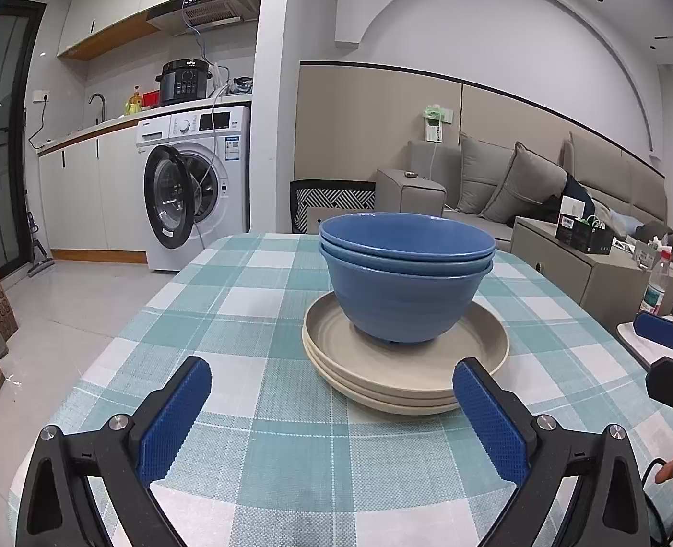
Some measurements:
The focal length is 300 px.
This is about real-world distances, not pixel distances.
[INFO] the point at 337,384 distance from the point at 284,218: 148.6 centimetres.
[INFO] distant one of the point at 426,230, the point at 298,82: The point at 298,82.
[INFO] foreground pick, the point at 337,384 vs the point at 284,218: The point at 337,384.
